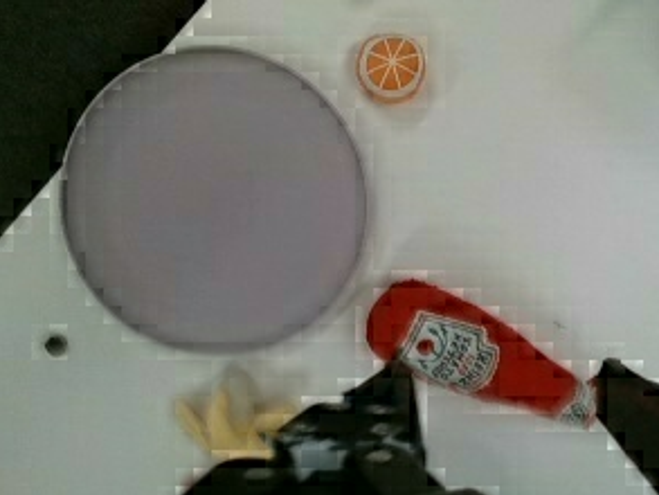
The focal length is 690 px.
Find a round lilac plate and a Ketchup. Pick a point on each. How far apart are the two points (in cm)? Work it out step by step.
Round lilac plate: pixel (214, 196), depth ≈ 55.7 cm
Ketchup: pixel (473, 361), depth ≈ 53.9 cm
Offset in the image plane ≈ 24.2 cm
Depth offset = 55.7 − 53.9 = 1.8 cm
Distance = √(offset in the image plane² + depth offset²) = √(24.2² + 1.8²) = 24.3 cm
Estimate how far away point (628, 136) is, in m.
0.589
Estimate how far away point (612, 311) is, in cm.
58.0
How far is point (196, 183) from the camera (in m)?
0.555
